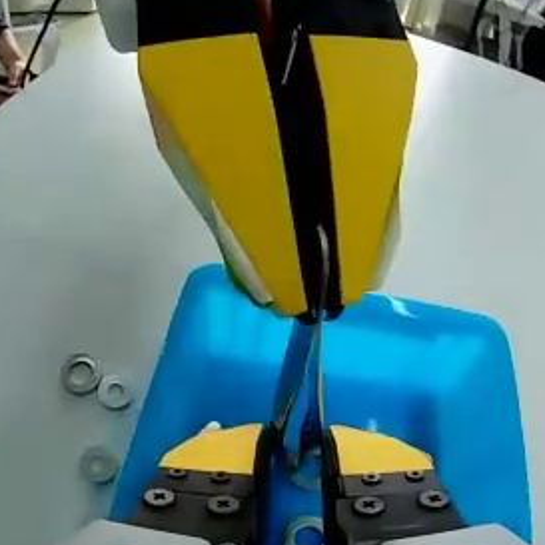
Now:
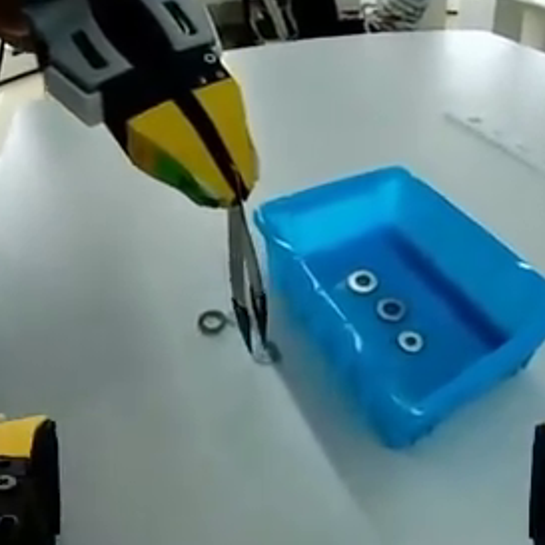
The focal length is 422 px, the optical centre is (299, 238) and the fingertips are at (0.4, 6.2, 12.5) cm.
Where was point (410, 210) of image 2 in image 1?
[467, 388]
